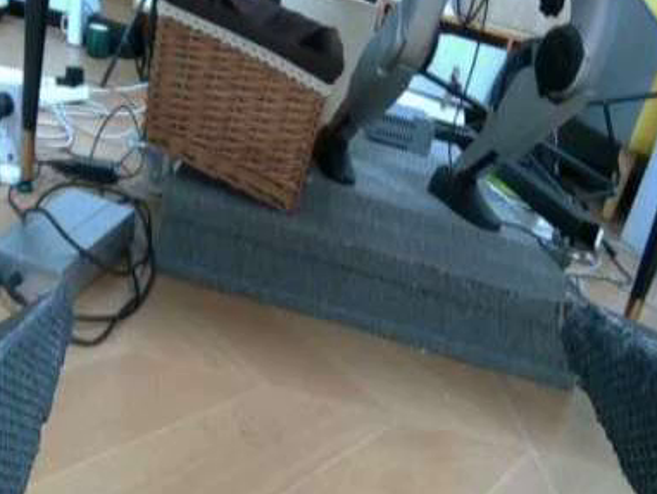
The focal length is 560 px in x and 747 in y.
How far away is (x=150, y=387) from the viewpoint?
69.9 cm

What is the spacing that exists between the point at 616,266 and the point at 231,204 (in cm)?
123.6

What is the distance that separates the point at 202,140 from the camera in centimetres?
95.3

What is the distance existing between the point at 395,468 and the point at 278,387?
18.0 centimetres

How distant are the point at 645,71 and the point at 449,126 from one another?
0.668m

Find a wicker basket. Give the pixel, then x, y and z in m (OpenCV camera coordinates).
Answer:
(242, 111), at (-0.146, -0.169, 0.938)

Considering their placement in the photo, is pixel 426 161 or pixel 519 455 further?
pixel 426 161

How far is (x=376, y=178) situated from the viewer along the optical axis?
4.305 ft

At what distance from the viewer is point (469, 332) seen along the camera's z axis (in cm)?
98.8

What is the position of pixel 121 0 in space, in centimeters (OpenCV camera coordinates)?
(-83.9, -74.7, 221.6)

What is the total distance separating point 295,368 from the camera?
831 millimetres

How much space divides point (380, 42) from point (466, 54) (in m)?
1.441

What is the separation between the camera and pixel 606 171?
2.153m

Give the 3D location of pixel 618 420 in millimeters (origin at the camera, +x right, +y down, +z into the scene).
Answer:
(54, 25, 111)

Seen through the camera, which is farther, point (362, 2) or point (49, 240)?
point (362, 2)

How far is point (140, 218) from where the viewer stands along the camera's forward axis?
107.3 cm

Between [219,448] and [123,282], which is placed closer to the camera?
[219,448]

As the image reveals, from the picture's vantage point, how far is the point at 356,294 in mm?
964
